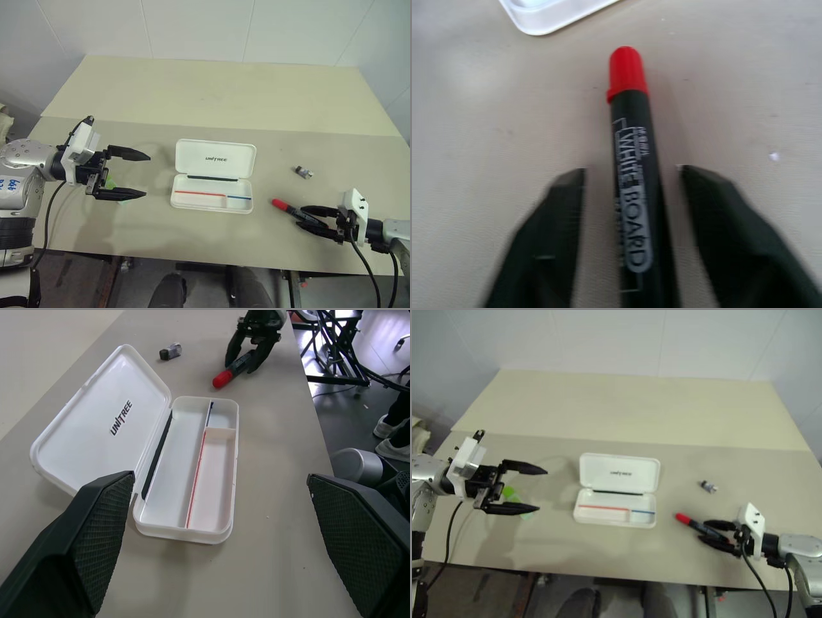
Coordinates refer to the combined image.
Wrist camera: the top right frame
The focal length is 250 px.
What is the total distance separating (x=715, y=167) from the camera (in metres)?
0.106

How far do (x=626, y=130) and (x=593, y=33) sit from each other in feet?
0.292

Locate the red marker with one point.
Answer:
(634, 173)

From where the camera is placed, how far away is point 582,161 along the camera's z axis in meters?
0.115

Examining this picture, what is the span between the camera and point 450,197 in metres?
0.116

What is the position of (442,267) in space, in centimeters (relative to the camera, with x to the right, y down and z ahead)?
(-6.9, 4.7, 10.0)

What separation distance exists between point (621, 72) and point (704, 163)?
5.3 cm

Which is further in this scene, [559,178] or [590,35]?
[590,35]

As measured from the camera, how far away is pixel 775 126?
0.112 meters

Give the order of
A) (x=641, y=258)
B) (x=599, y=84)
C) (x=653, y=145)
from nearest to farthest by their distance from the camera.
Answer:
1. (x=641, y=258)
2. (x=653, y=145)
3. (x=599, y=84)

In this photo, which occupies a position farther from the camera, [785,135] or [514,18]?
[514,18]

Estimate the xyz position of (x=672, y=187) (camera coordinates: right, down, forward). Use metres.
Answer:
(0.025, 0.015, 0.105)

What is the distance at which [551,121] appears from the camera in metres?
0.129

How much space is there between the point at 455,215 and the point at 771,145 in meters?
0.142

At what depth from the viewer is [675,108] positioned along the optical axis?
0.121 m

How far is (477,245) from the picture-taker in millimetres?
103

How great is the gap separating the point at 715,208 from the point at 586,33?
131mm

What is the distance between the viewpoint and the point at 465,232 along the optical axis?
0.107 metres
